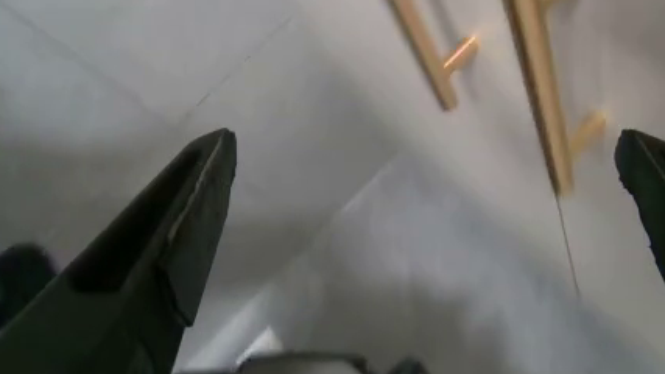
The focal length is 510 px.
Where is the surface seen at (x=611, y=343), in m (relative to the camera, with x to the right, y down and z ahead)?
(0.375, 0.212, 0.663)

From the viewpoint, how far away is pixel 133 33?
0.58 meters

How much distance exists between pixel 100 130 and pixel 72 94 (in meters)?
0.06

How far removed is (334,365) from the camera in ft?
1.96

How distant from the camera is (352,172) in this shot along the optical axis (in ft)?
2.99

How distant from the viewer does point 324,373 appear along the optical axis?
0.59m

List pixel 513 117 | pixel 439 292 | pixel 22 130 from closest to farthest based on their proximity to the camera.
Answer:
pixel 513 117
pixel 22 130
pixel 439 292

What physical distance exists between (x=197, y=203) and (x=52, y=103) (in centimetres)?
56.4

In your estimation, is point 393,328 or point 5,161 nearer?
point 5,161

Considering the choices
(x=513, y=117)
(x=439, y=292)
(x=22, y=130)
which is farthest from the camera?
(x=439, y=292)

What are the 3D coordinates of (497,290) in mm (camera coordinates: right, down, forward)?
(249, 156, 760)

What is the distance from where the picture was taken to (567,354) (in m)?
0.68

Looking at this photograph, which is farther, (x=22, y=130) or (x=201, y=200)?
(x=22, y=130)

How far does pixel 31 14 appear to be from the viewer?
0.53 m

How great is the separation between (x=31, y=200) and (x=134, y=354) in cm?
65.1

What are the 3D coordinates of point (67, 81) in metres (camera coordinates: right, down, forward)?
(-0.285, -0.115, 0.583)

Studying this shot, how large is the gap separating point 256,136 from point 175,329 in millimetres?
667

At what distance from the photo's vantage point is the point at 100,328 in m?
0.08

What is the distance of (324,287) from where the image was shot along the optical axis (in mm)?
900

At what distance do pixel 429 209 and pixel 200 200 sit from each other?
0.78 m

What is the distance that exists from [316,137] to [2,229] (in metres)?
0.42

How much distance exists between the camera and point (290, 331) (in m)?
0.89
